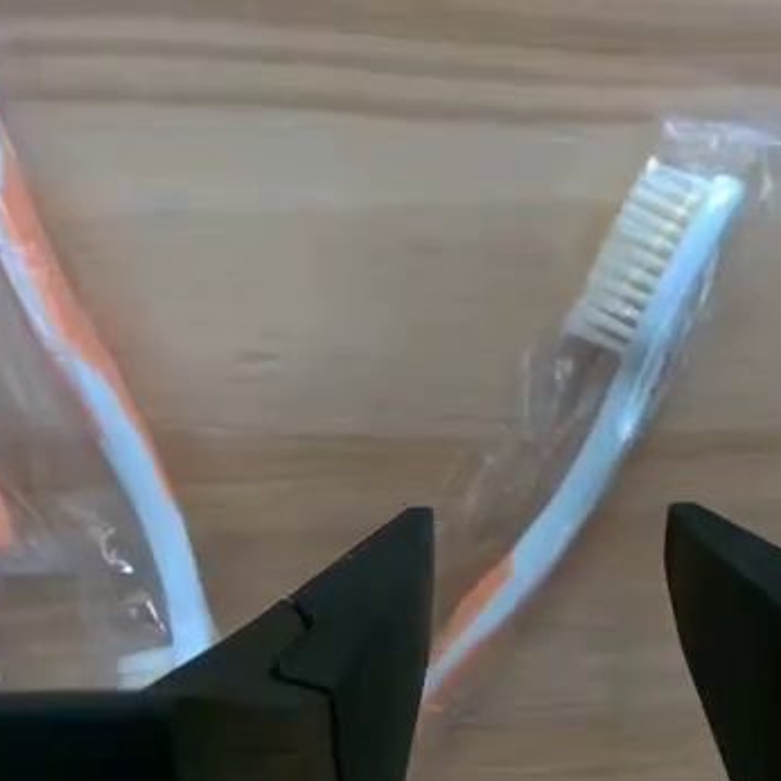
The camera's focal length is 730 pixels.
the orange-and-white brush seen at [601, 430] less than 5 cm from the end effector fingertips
yes
